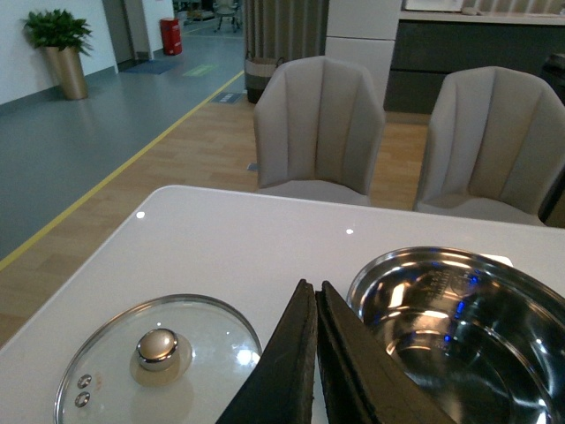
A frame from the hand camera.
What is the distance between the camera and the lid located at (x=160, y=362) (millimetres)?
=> 382 millimetres
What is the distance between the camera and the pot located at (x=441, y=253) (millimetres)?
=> 411 millimetres
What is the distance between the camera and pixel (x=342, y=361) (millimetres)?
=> 71 millimetres
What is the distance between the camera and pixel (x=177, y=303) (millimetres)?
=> 525 millimetres
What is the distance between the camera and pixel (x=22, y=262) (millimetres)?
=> 1715 millimetres
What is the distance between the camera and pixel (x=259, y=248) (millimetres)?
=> 651 millimetres
